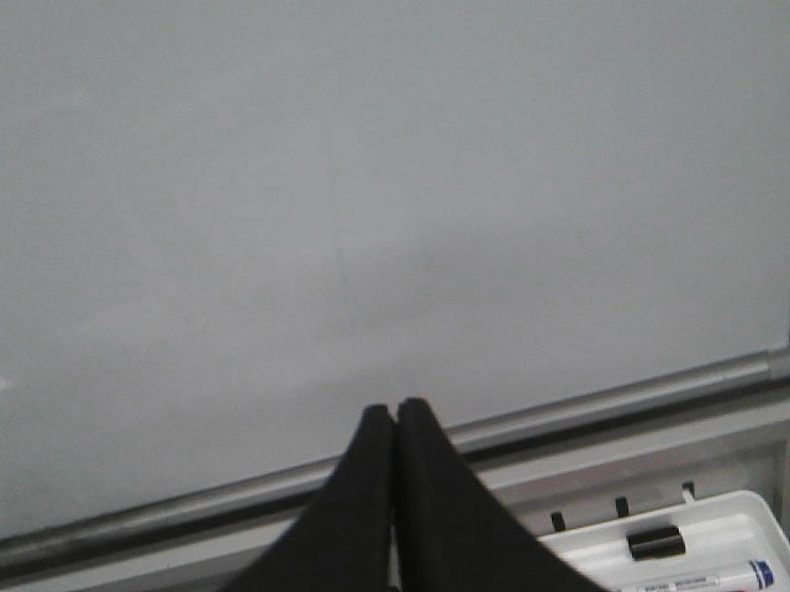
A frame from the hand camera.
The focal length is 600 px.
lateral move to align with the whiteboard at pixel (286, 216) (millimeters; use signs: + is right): -43
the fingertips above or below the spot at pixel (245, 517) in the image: above
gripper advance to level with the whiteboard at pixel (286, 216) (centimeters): 13
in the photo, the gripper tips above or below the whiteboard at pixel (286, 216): below
